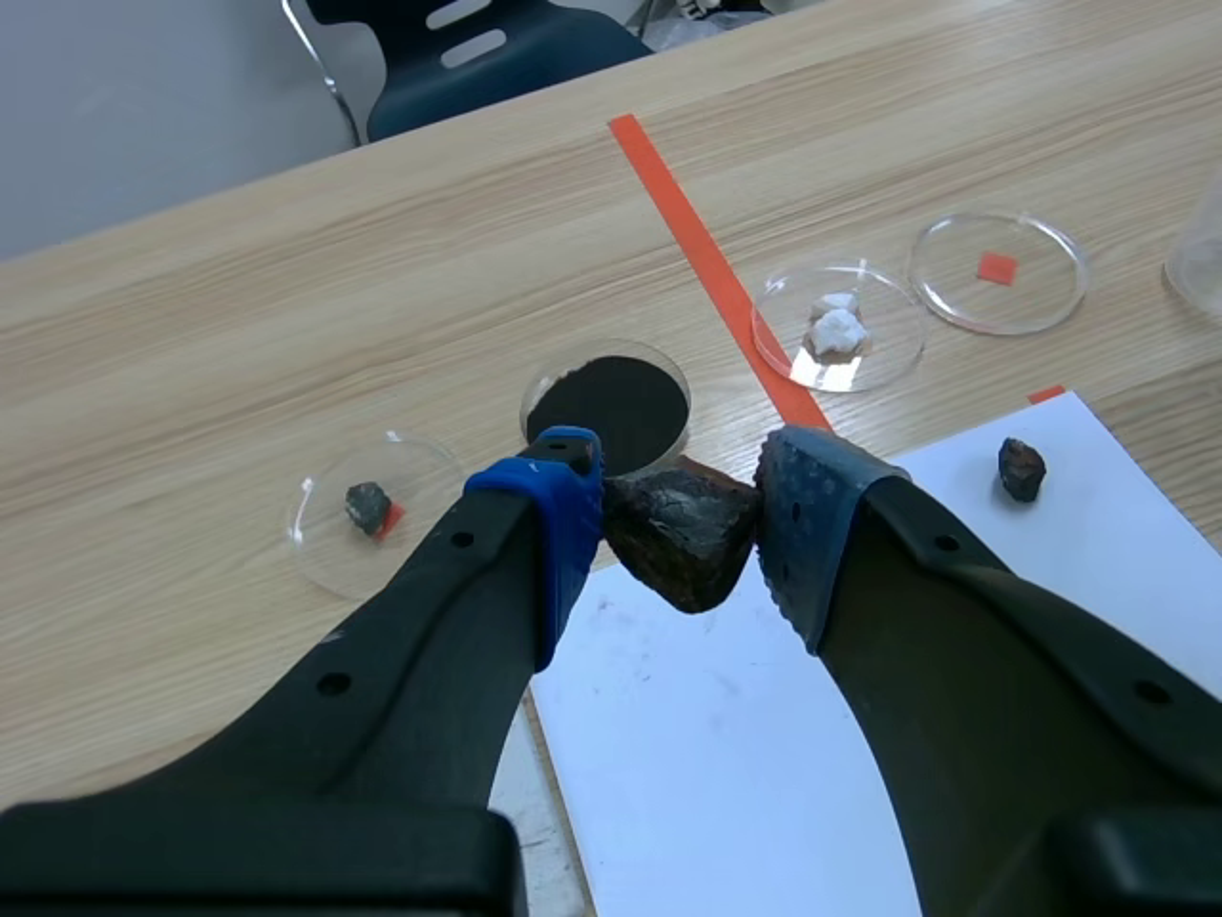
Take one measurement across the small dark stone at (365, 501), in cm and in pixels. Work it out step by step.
True size ≈ 2.3 cm
Opposite edges: (354, 485), (381, 525)
Apparent size = √((381 − 354)² + (525 − 485)²) = 48 px
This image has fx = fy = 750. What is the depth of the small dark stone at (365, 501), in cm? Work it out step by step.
Depth = focal length × true size / apparent size = 750 × 2.3 / 48 = 35.9 cm
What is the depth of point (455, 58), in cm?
112.2
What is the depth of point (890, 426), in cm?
37.1
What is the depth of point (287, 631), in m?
0.347
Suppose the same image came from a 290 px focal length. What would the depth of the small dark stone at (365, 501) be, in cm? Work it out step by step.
Depth = focal length × true size / apparent size = 290 × 2.3 / 48 = 13.9 cm
